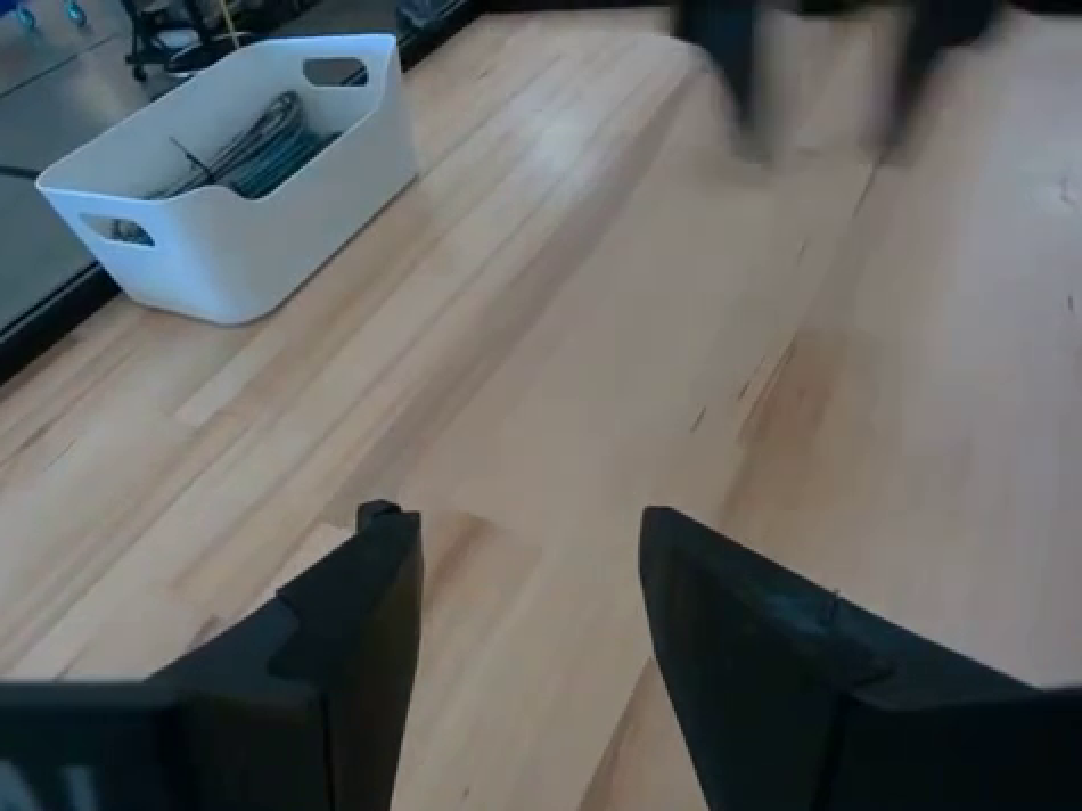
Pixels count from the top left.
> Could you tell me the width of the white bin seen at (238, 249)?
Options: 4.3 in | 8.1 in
8.1 in
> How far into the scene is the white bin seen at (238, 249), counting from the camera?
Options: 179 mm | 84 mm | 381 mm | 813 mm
381 mm
